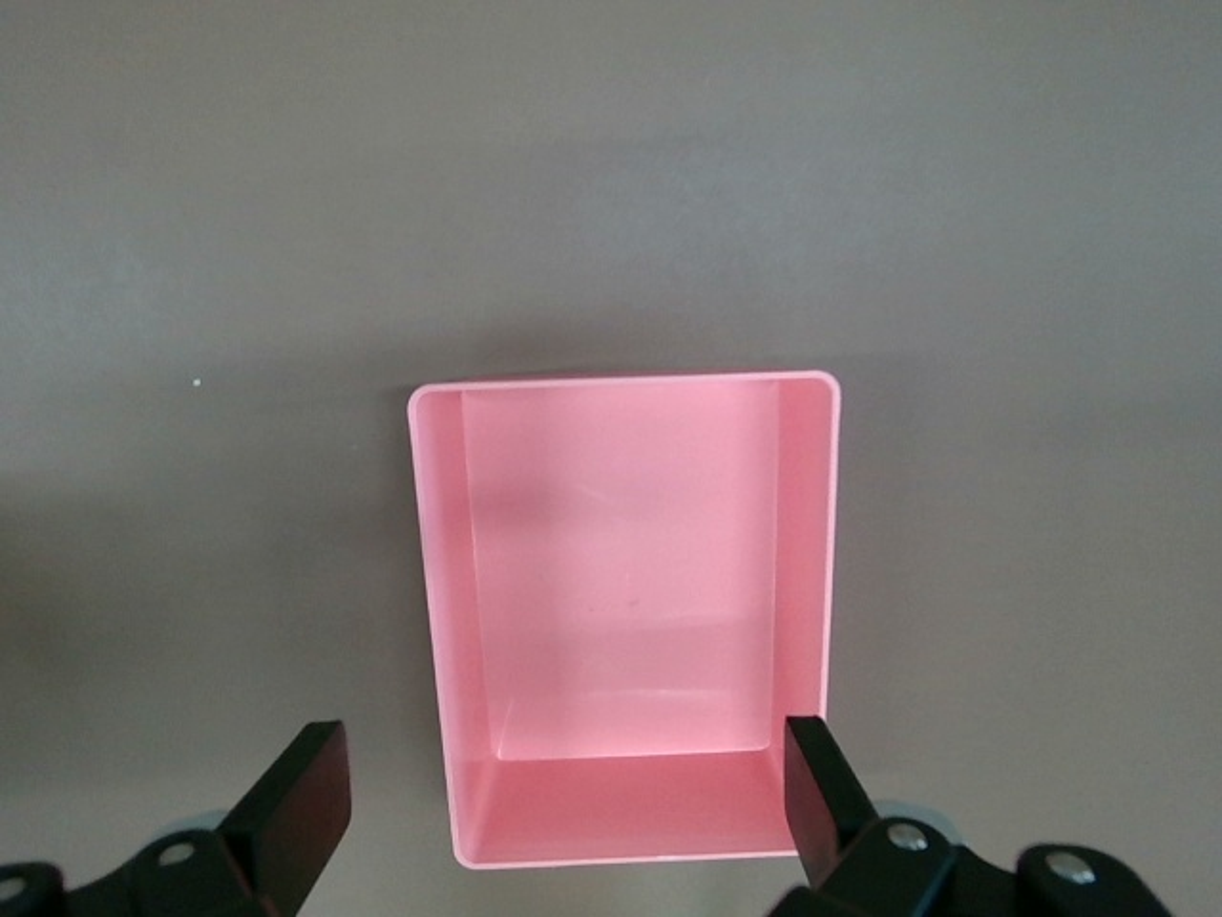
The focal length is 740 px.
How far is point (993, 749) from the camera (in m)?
0.582
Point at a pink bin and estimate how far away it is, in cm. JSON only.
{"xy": [436, 633], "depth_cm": 44.6}
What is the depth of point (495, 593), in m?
0.544
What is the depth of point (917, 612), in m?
0.552
